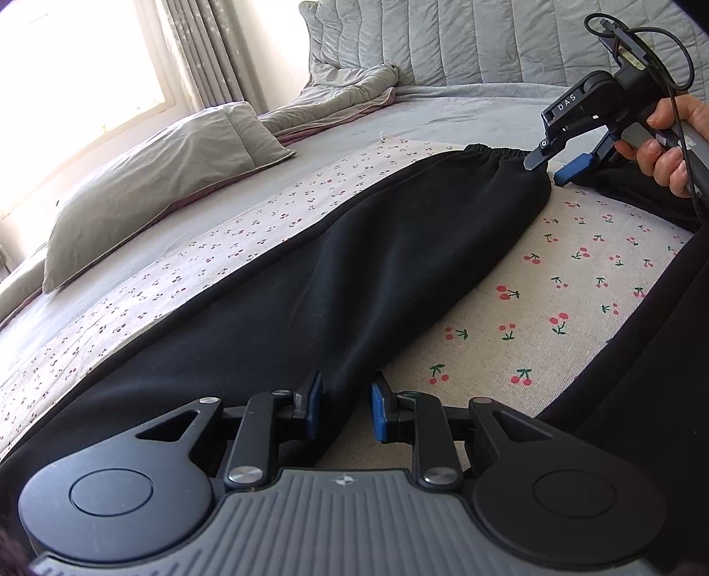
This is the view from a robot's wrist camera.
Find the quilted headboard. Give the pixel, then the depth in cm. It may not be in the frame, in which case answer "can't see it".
[487, 40], 67.7 centimeters

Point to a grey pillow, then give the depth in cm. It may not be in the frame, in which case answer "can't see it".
[168, 177], 60.6 centimeters

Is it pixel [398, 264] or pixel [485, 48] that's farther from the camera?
pixel [485, 48]

